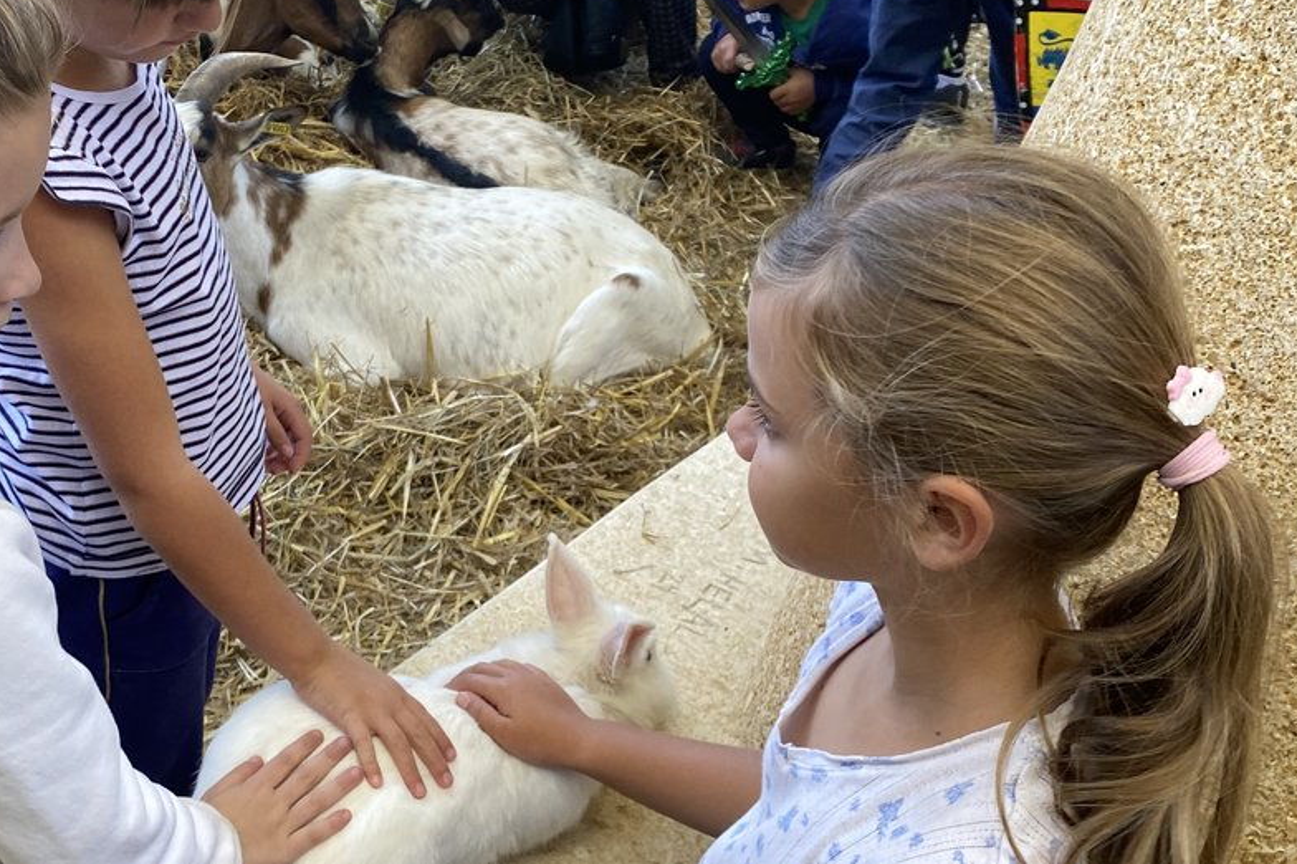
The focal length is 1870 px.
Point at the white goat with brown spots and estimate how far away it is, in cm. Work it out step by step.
Location: (434, 265)
Edges: (212, 197), (703, 340)
Apparent span = √((703 − 212)² + (340 − 197)²) = 511 px
Actual span ≈ 77.8 cm
Depth = focal length × actual span / apparent span = 1870 × 77.8 / 511 = 284.7 cm
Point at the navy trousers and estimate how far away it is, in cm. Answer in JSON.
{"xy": [922, 47], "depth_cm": 296.9}
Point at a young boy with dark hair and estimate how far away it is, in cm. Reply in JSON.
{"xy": [784, 15], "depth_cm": 327.9}
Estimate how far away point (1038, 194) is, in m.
1.375
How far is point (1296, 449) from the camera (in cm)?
146.3
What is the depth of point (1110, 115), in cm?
157.8
